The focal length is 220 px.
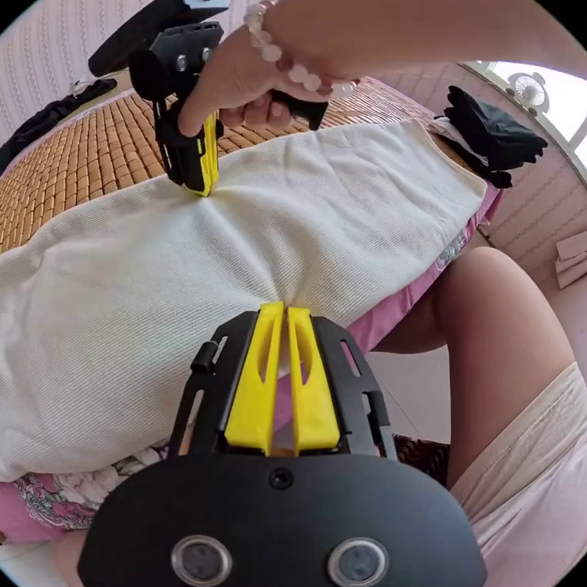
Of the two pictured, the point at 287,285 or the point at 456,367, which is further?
the point at 456,367

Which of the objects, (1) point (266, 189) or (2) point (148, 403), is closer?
(2) point (148, 403)

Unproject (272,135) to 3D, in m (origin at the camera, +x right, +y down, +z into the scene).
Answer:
(-0.037, -0.292, 0.347)

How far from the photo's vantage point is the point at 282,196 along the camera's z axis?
22.9 centimetres

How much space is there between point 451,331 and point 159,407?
386mm

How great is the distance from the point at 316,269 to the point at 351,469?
0.530ft

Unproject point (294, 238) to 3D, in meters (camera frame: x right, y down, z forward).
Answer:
(0.001, -0.051, 0.203)

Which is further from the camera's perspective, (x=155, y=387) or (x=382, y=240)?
(x=382, y=240)

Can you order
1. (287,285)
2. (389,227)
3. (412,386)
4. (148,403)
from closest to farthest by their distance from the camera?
1. (148,403)
2. (287,285)
3. (389,227)
4. (412,386)

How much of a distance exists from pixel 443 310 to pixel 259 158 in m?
0.367

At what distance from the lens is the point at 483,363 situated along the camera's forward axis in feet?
0.691

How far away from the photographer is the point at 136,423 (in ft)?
0.378

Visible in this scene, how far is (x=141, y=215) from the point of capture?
0.196m

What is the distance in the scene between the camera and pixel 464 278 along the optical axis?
0.286 meters

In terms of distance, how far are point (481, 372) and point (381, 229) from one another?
222 millimetres

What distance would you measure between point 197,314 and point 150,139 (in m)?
0.408

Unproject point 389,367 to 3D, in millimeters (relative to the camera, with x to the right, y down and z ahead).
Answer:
(376, 287, 785)

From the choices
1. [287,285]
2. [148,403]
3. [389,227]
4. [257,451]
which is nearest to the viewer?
[257,451]

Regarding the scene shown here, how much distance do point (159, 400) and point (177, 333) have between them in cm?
5.0

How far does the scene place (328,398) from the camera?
0.072 metres

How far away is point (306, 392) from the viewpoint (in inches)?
2.91

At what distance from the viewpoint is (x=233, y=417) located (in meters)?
0.064

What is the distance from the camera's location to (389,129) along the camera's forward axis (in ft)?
1.225
